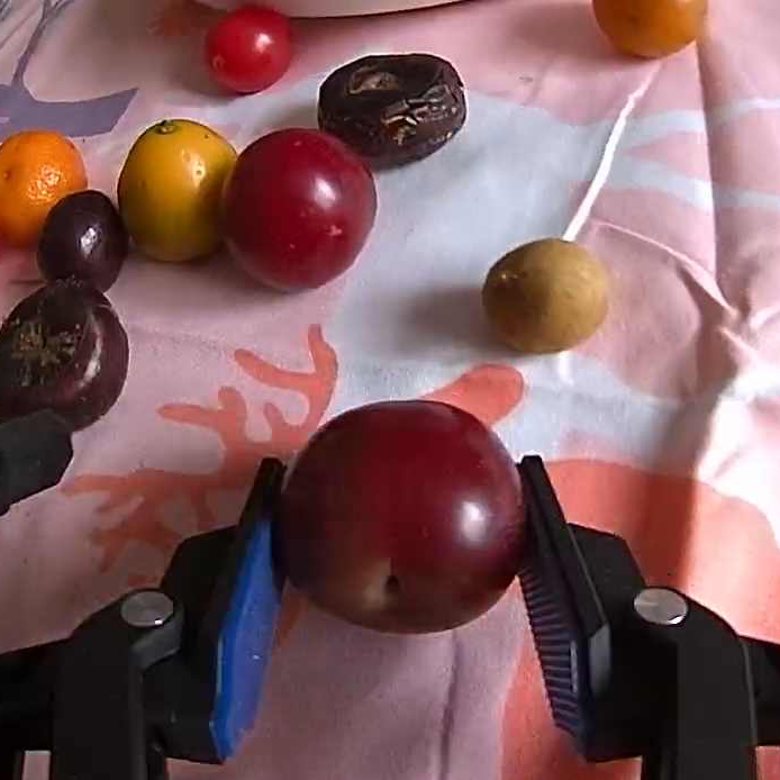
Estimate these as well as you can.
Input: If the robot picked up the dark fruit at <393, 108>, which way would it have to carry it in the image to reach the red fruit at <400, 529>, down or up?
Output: Down
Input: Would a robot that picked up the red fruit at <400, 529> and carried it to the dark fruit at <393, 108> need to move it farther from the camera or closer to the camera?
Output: Farther
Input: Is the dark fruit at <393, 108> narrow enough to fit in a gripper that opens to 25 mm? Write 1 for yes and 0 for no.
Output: 0
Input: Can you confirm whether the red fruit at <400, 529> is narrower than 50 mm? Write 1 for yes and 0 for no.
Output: 1
